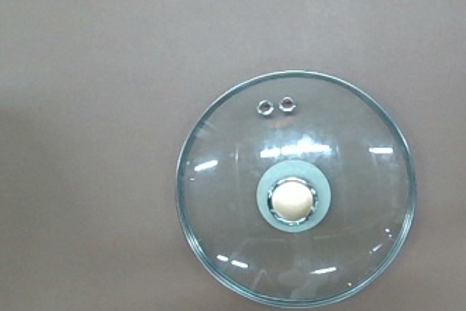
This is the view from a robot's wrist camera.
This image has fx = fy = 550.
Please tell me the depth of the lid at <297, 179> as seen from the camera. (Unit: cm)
Around 49.7 cm.

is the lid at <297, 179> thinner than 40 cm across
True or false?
True.

